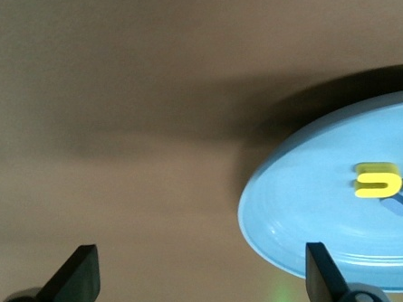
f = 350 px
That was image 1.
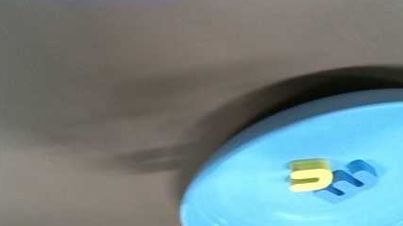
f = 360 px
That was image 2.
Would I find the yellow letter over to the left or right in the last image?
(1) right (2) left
1
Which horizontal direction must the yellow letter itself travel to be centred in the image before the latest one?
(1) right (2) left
2
